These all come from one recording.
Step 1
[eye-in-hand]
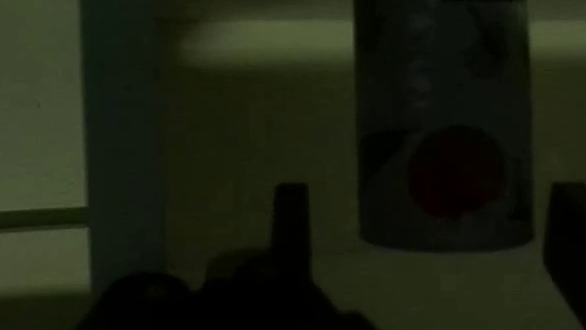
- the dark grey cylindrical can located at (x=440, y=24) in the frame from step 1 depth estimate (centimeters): 15.1
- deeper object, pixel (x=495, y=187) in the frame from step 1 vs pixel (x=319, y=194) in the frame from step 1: pixel (x=319, y=194) in the frame from step 1
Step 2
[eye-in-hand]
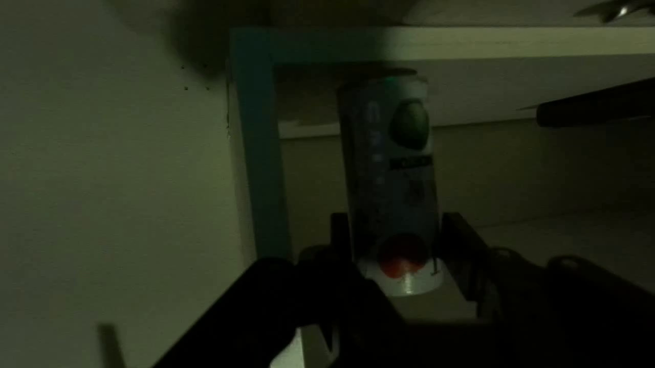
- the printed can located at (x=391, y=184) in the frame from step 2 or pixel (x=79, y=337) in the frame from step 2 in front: printed can located at (x=391, y=184) in the frame from step 2
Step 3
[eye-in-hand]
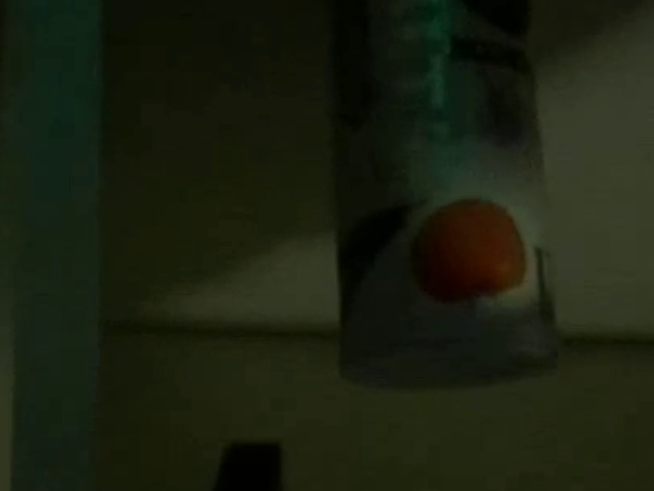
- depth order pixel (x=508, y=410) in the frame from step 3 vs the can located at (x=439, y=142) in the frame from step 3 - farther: pixel (x=508, y=410) in the frame from step 3
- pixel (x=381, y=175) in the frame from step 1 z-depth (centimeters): 16.1
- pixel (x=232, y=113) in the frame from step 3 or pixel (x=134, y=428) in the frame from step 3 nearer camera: pixel (x=232, y=113) in the frame from step 3
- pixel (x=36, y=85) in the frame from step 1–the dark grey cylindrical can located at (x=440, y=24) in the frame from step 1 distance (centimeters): 41.1
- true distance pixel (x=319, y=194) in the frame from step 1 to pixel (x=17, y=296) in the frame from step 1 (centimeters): 21.2
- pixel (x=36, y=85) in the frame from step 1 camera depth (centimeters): 50.5
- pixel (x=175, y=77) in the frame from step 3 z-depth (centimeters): 30.4
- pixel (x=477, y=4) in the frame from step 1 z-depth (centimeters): 15.1
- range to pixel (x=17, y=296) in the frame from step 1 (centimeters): 48.6
